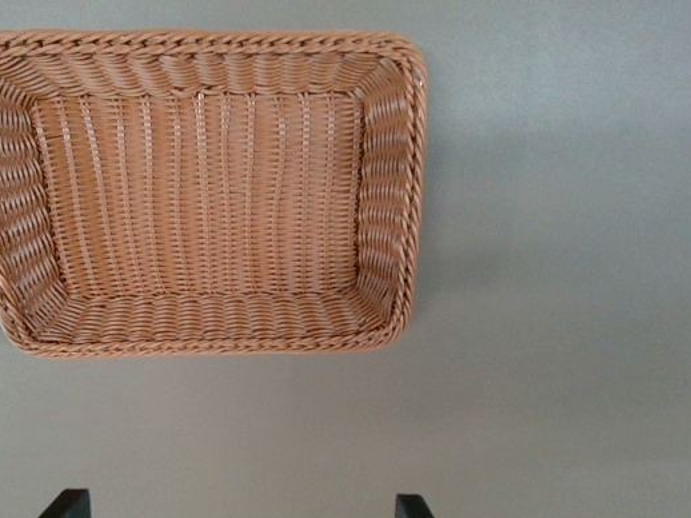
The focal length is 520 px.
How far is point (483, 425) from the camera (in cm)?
55.7
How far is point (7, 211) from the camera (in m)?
0.410
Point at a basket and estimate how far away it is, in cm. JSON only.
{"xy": [187, 192], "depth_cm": 44.9}
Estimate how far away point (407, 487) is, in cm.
58.1
